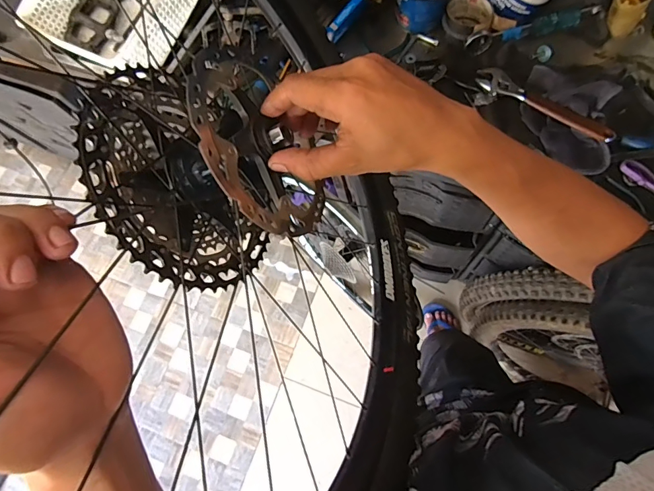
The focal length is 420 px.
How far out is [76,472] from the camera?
0.226 meters

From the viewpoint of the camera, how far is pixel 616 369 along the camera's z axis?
33.4 centimetres

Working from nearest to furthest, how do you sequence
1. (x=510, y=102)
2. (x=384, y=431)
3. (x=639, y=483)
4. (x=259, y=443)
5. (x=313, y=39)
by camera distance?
(x=639, y=483)
(x=384, y=431)
(x=313, y=39)
(x=510, y=102)
(x=259, y=443)

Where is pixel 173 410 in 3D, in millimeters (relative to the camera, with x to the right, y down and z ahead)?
(-500, 538, 1487)

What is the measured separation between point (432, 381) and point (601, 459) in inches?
19.05

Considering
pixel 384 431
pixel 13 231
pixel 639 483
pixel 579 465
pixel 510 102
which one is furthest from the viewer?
pixel 510 102

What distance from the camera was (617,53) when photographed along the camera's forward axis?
0.680 meters

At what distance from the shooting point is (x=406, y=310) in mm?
562

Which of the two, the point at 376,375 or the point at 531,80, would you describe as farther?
the point at 531,80

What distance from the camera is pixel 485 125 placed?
0.310m

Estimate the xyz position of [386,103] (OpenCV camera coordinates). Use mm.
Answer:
(41, -97, 271)

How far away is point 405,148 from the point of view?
0.943 feet

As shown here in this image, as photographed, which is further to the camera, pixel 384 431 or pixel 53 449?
pixel 384 431

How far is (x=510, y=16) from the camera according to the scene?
687 mm

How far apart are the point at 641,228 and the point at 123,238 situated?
409mm

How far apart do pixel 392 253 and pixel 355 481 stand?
0.963 ft

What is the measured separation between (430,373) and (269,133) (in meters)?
0.569

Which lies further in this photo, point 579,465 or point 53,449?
point 579,465

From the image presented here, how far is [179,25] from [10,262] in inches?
24.65

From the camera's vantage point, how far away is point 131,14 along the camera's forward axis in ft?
2.354

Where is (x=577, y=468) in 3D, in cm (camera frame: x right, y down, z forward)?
(15.2, 13.3, 25.2)

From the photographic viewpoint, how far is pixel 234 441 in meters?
1.429

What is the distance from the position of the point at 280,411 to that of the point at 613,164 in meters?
1.193
